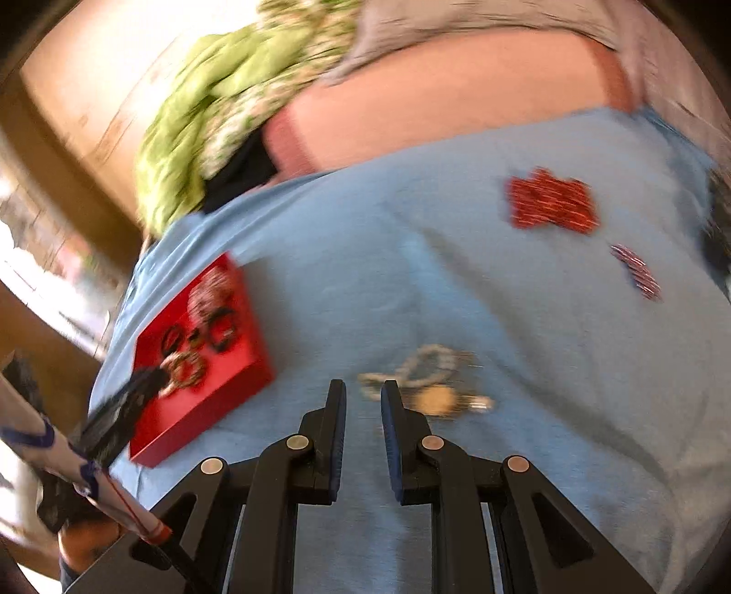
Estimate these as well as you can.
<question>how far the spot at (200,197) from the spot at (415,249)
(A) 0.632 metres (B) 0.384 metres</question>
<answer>A</answer>
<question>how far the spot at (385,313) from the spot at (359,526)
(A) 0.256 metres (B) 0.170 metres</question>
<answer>B</answer>
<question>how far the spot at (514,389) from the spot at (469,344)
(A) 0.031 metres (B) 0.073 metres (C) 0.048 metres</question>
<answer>C</answer>
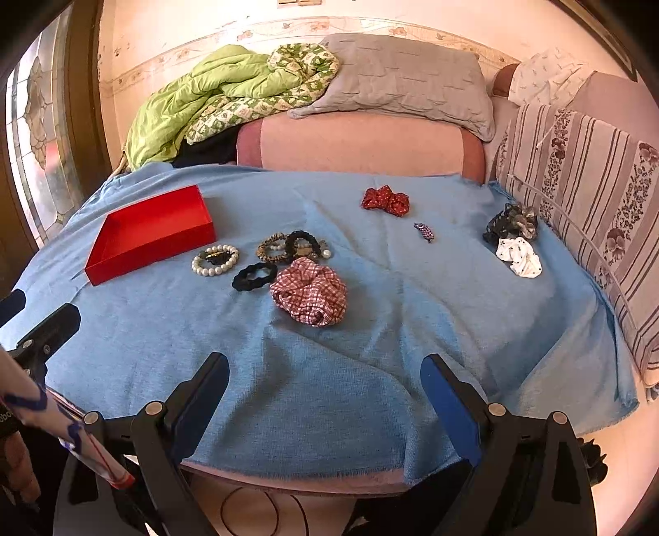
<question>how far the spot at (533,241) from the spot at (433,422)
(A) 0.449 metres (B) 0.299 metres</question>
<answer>A</answer>
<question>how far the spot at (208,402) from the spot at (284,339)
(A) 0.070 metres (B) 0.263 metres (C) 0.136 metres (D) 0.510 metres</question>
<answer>C</answer>
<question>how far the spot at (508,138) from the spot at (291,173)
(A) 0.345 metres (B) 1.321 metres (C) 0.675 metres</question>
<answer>C</answer>
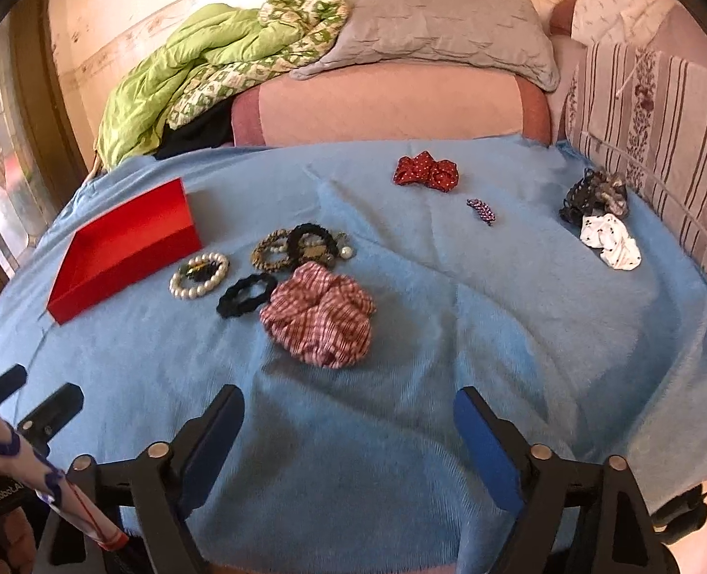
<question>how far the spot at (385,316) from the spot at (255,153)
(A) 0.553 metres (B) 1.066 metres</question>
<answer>A</answer>
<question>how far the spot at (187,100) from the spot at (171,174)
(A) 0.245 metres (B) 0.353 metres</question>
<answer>A</answer>
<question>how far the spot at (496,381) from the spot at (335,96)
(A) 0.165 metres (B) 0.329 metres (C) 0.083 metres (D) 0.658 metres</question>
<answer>D</answer>
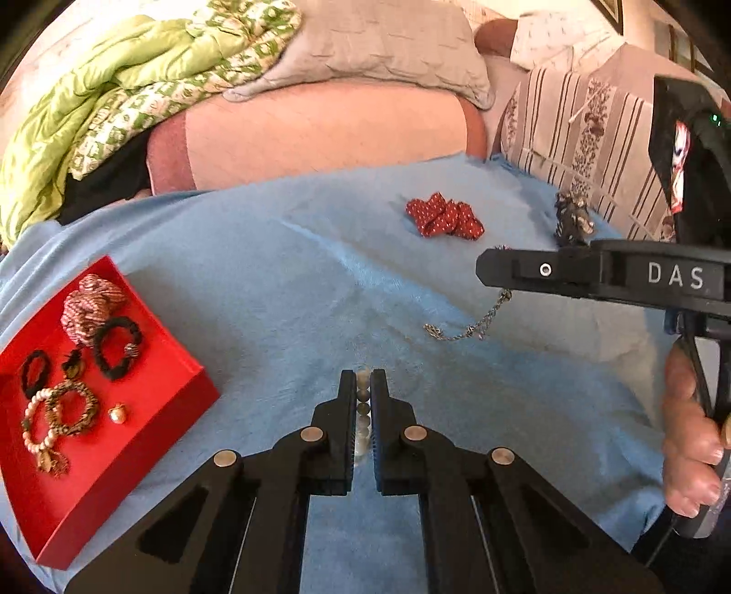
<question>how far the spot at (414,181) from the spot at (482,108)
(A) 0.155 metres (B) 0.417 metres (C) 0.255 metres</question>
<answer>B</answer>
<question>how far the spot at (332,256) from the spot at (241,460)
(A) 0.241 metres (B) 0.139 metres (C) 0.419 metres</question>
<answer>A</answer>
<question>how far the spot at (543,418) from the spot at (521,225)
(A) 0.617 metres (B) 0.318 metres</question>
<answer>B</answer>
